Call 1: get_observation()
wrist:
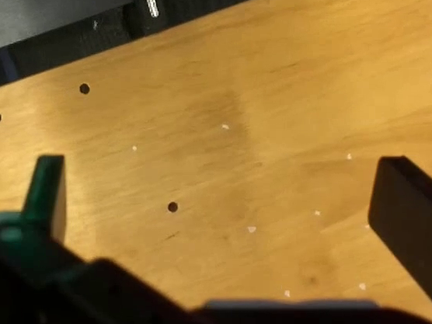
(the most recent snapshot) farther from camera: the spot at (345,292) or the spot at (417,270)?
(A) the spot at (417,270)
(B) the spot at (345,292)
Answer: (B) the spot at (345,292)
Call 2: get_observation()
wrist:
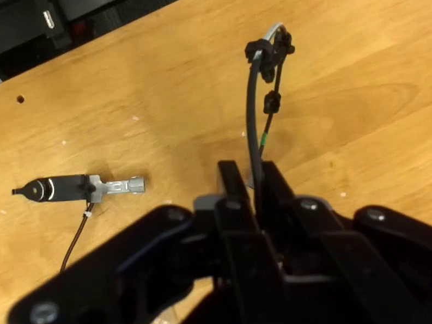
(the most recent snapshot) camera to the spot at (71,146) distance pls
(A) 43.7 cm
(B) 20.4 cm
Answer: (A) 43.7 cm
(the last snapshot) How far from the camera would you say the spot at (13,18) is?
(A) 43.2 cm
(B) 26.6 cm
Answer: (A) 43.2 cm
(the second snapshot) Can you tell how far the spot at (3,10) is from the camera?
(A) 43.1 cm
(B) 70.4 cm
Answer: (A) 43.1 cm
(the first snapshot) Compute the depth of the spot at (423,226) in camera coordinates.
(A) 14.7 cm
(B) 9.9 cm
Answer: (A) 14.7 cm
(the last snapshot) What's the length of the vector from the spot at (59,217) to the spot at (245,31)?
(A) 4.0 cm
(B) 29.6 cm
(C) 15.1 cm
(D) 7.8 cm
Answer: (B) 29.6 cm
